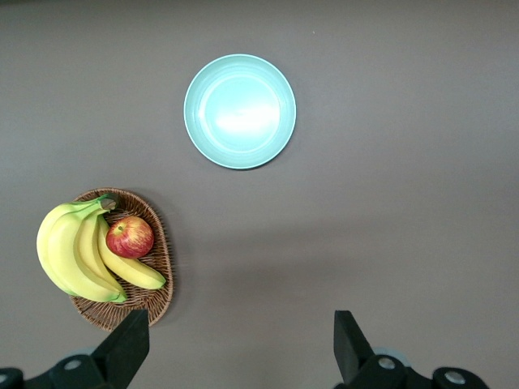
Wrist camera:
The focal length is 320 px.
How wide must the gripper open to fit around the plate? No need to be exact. Roughly 20 centimetres.
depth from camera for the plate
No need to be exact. Roughly 57 centimetres.
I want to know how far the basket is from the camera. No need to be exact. Roughly 58 centimetres.
